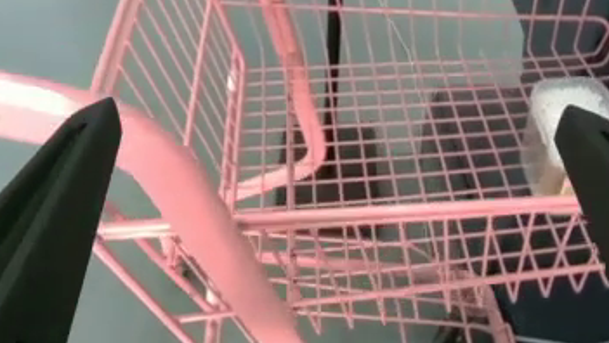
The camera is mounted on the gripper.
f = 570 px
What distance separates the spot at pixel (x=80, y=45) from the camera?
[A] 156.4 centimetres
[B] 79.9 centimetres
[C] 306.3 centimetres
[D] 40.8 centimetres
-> A
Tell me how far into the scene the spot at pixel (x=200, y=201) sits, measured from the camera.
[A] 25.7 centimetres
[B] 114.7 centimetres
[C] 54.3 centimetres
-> A
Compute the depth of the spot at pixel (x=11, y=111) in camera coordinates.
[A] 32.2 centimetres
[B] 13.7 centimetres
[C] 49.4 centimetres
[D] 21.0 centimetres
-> D
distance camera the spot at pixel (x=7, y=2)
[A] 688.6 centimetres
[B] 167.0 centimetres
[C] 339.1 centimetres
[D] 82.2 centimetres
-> B
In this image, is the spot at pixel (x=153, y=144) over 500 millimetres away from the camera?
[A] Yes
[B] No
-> B
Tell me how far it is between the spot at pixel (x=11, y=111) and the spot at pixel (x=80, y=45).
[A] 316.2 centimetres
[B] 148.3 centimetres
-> B
